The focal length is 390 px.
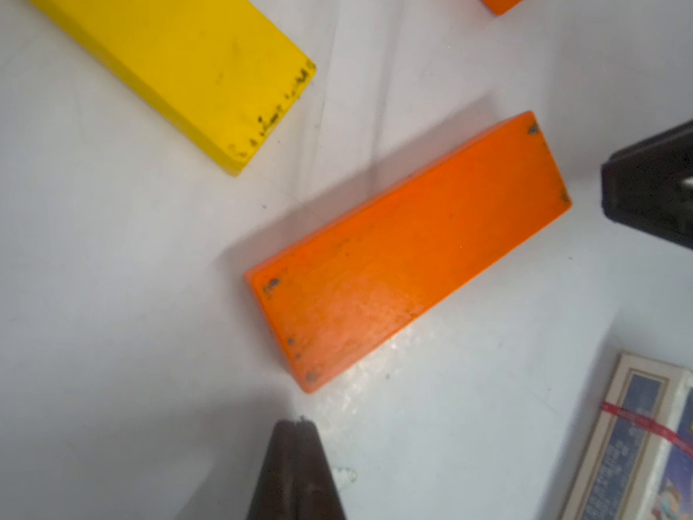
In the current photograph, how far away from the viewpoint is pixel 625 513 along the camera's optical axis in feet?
0.410

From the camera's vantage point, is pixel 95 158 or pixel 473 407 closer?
pixel 95 158

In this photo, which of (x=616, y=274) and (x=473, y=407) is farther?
(x=616, y=274)

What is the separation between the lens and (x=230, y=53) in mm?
79

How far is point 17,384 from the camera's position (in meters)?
0.078

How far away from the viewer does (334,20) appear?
0.103 meters

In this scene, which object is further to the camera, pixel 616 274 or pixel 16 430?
pixel 616 274

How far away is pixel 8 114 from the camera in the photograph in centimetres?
7.5

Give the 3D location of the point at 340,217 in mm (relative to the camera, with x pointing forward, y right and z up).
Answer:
(97, -2, 10)

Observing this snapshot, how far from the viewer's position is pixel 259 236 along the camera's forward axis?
0.319 ft

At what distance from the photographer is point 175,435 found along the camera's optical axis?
0.301ft

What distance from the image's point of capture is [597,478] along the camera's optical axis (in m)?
0.134

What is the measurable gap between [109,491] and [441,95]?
0.127m

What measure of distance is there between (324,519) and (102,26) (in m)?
0.095

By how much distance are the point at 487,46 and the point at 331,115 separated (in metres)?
0.056

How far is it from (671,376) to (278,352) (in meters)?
0.115

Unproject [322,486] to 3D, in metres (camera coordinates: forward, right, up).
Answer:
(0.076, -0.005, -0.039)
